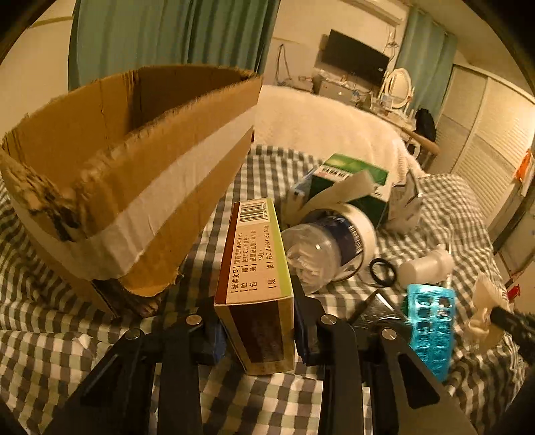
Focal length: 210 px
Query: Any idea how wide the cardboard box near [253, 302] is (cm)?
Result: 2.8 cm.
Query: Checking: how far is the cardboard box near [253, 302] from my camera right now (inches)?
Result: 2.7 in.
